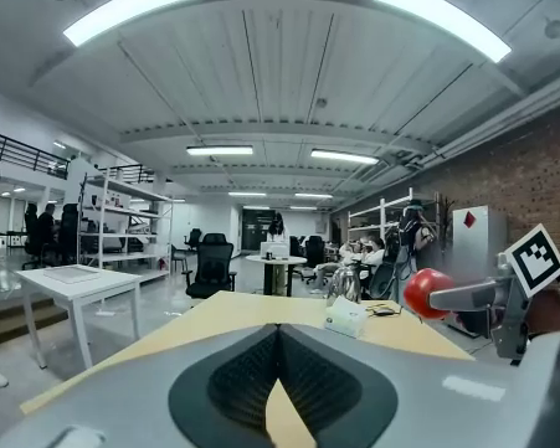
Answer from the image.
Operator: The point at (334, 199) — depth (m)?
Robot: Around 5.166 m.
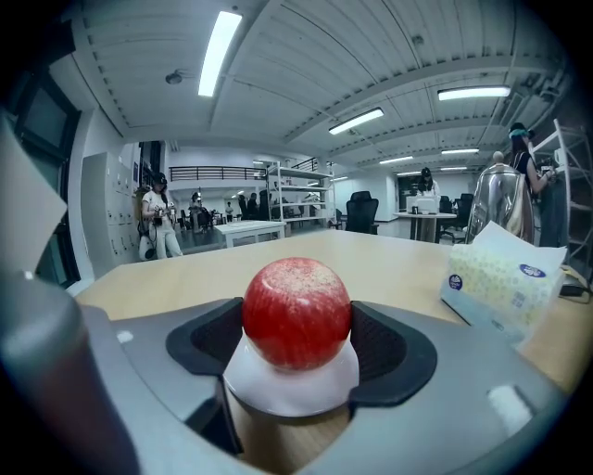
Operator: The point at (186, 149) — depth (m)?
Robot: Around 4.904 m.
